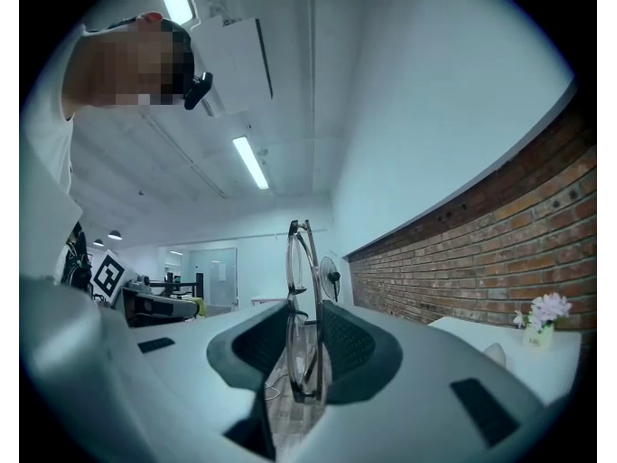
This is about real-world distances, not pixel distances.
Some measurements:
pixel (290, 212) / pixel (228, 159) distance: 1.73 meters
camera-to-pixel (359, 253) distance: 2.16 meters
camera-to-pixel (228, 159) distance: 2.16 meters
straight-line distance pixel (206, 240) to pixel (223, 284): 1.22 meters
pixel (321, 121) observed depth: 1.60 meters
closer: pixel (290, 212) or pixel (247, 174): Pixel (247, 174)
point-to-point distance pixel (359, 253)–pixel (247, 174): 2.69 meters
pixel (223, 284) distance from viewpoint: 2.86 meters
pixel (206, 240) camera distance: 3.07 meters
